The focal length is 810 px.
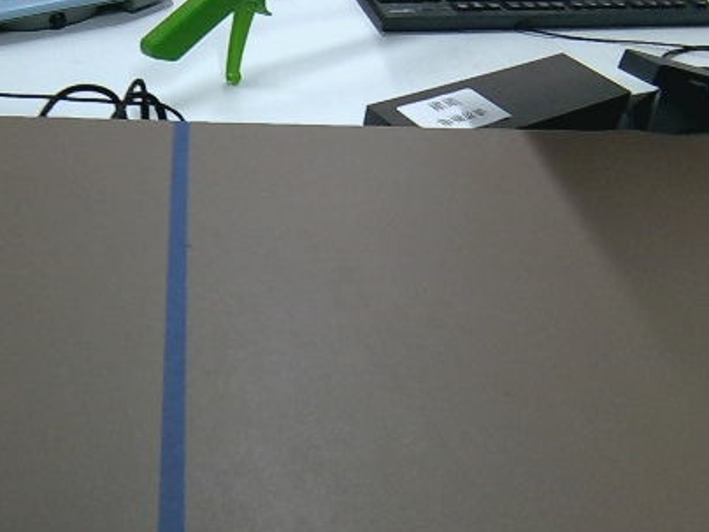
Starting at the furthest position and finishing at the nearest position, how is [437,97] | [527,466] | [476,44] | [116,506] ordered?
[476,44], [437,97], [527,466], [116,506]

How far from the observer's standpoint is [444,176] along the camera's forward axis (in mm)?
521

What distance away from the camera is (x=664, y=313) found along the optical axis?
1.474 feet

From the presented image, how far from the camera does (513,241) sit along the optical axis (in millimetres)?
478

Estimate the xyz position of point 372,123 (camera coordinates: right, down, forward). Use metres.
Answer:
(0.014, -0.111, 0.649)

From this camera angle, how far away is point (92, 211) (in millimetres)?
443

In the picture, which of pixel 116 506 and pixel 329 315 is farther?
pixel 329 315

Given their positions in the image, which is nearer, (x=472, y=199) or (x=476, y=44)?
(x=472, y=199)

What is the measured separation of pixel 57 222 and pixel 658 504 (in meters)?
0.327

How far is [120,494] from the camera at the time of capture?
310mm

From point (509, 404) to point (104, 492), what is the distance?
0.187 metres

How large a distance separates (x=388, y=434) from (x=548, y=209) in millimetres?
213

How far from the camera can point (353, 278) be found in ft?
1.421

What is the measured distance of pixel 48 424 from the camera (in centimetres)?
33.0

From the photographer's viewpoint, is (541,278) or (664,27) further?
(664,27)

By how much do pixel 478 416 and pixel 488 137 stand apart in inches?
9.79

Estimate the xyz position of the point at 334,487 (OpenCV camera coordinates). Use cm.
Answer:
(-0.8, 9.1, 33.0)

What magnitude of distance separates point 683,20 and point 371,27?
388mm

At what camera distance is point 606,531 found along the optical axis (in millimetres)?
335

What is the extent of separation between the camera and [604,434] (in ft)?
1.232

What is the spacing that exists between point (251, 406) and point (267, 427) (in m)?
0.013

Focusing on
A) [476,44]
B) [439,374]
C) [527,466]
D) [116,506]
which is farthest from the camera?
[476,44]

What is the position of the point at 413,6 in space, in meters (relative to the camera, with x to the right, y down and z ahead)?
(0.064, -0.290, 0.940)
